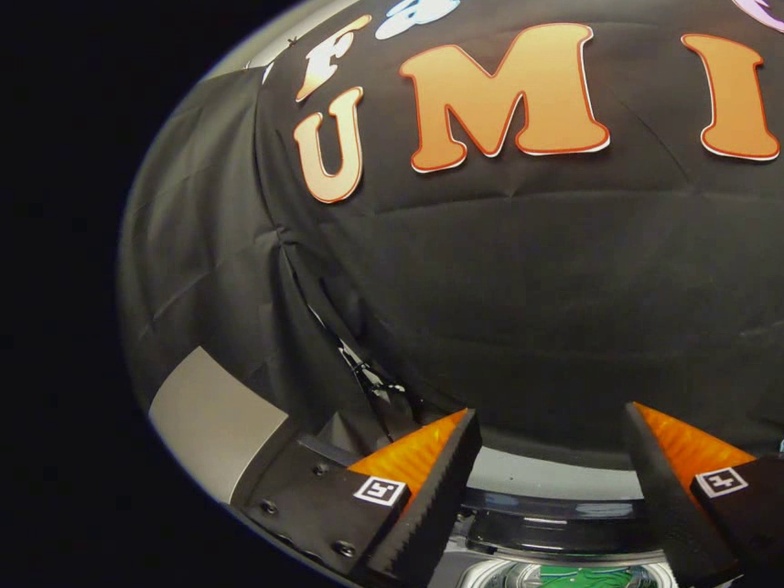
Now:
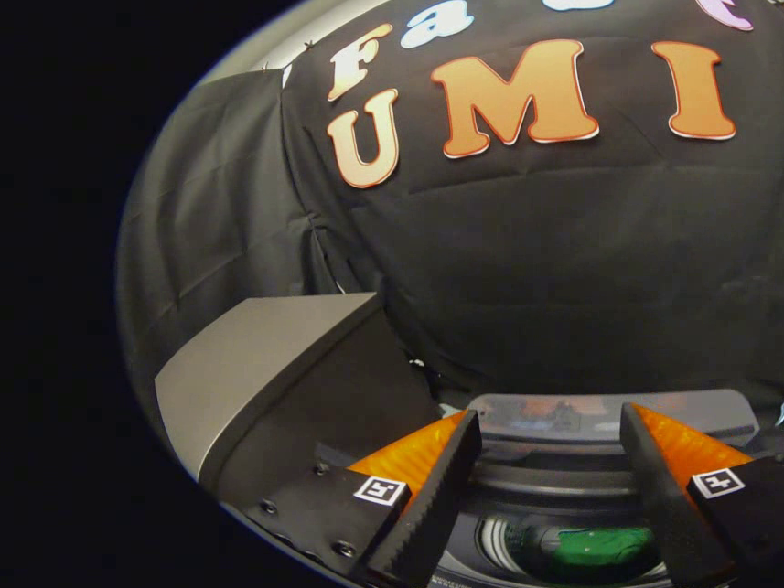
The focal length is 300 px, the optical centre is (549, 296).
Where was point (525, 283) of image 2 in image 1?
[512, 324]
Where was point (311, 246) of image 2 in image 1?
[280, 264]
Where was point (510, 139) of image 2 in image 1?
[492, 150]
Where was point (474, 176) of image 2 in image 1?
[449, 196]
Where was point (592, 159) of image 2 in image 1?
[600, 179]
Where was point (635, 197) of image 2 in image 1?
[651, 230]
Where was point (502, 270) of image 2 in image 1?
[485, 307]
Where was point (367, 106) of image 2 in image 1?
[331, 107]
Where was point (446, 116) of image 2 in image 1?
[415, 119]
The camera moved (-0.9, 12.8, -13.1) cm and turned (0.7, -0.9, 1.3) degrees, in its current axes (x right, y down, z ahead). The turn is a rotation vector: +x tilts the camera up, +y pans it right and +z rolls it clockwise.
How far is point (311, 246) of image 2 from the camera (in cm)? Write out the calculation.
Same point in image 1: (280, 264)
Lens distortion: too large to triangulate
Depth by eye ~ 88.1 cm
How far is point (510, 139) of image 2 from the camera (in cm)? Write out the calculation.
Same point in image 1: (492, 150)
Lens distortion: too large to triangulate
Depth by eye ~ 62.3 cm
